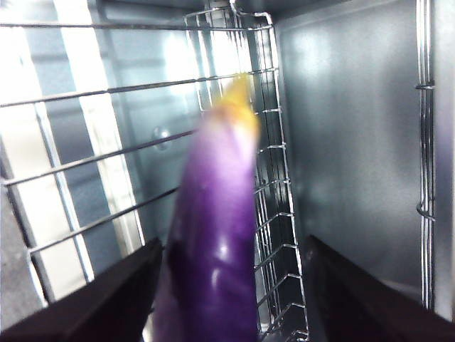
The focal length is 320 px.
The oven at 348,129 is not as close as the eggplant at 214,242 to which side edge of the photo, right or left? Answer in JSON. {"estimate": "left"}
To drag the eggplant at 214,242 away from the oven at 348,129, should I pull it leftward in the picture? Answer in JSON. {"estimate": "yes"}
